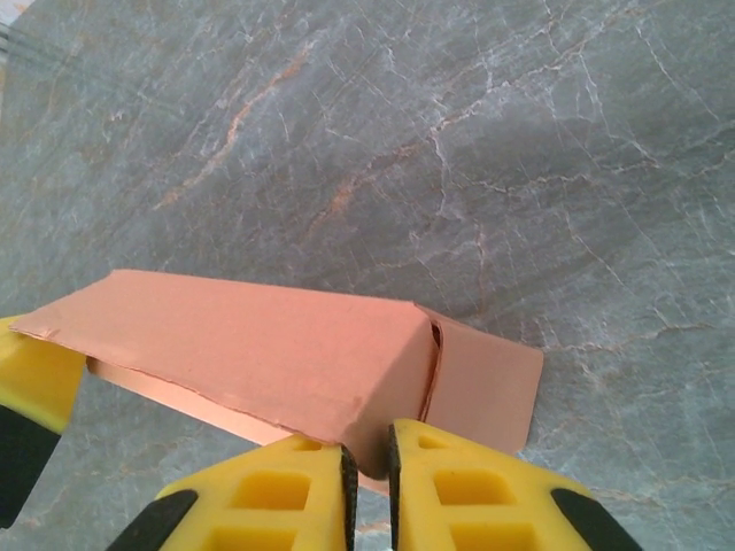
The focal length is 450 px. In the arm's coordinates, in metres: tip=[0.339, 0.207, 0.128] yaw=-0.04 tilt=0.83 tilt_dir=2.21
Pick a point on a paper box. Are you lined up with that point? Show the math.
Paper box: pixel (267, 362)
Where the gripper would land if lowered vertically: (373, 440)
Gap right in the image ~ -0.025 m
Gap up in the image ~ 0.016 m
Image right, in the arm's axes = (cos(yaw), sin(yaw)) = (cos(-0.04), sin(-0.04)) = (0.999, -0.040)
Image up, in the arm's axes = (-sin(yaw), cos(yaw)) = (0.040, 0.999)
Move = gap right * image right + gap up * image up = -0.025 * (0.999, -0.040) + 0.016 * (0.040, 0.999) = (-0.024, 0.017) m
Target = tip + move = (0.339, 0.207) + (-0.024, 0.017) = (0.315, 0.224) m
Length of the move = sqrt((-0.024)**2 + 0.017**2) = 0.029 m
Lined up (within 0.02 m)? 0.029 >= 0.02, so no
